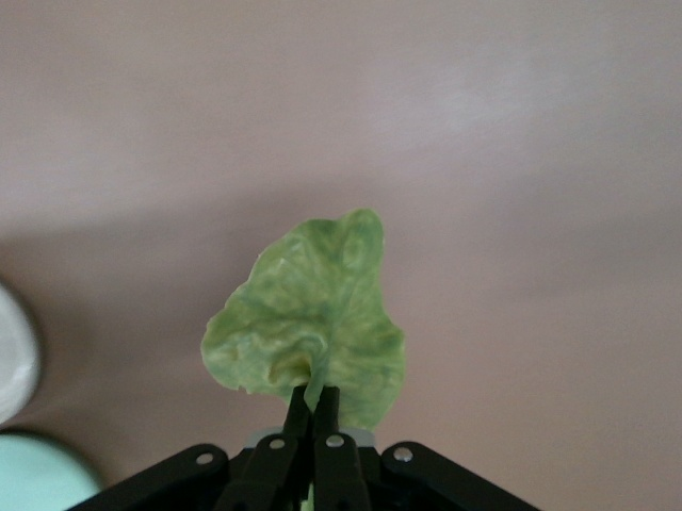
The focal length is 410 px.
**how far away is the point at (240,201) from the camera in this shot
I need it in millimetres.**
394 millimetres

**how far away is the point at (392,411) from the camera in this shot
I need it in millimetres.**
437 millimetres

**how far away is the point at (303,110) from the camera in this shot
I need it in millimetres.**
372 millimetres

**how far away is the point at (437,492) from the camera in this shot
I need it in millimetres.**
94 millimetres

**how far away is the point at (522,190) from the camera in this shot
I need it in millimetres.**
380 millimetres

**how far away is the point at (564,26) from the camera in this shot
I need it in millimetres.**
348 millimetres

